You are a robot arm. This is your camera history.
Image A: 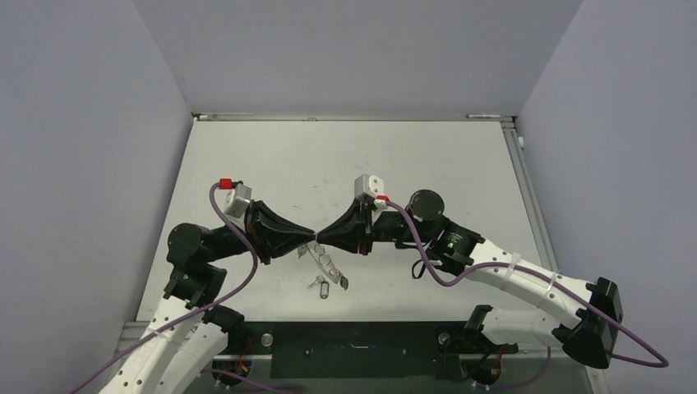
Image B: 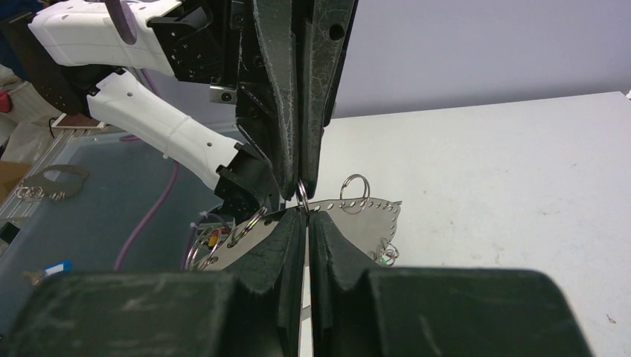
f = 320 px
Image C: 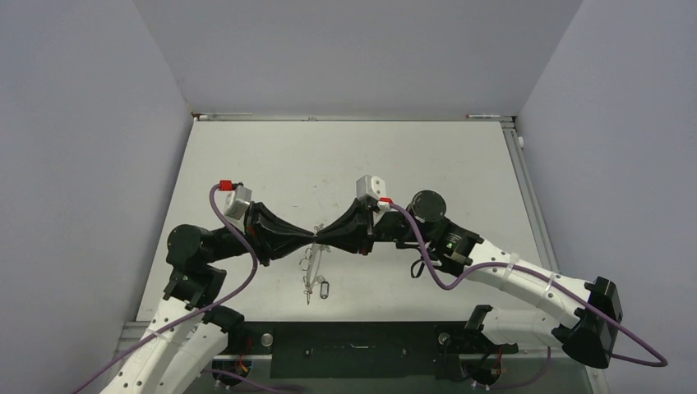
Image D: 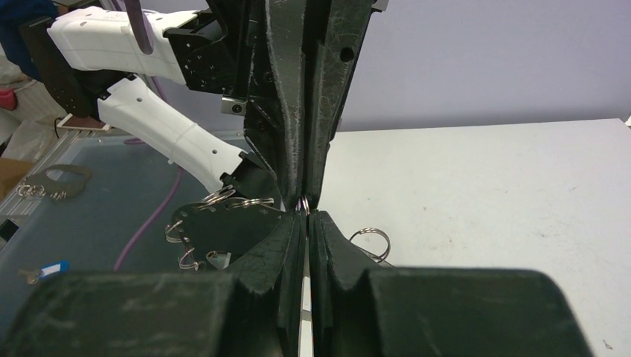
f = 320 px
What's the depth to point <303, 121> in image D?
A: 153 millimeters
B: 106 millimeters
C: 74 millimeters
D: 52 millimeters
A
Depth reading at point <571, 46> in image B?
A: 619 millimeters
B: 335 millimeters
A
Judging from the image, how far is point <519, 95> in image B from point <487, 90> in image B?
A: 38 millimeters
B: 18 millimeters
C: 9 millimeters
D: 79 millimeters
D
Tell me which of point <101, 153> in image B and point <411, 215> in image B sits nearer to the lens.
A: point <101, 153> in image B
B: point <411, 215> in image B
B
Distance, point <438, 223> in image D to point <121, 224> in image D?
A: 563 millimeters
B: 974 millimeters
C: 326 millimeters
A
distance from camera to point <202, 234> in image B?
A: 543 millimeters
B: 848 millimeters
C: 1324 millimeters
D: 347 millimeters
A
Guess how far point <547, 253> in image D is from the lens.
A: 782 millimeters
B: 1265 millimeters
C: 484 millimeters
C
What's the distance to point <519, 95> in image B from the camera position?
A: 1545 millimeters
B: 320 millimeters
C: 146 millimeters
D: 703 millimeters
D
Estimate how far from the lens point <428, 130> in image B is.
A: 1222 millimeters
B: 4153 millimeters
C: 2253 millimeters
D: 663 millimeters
D
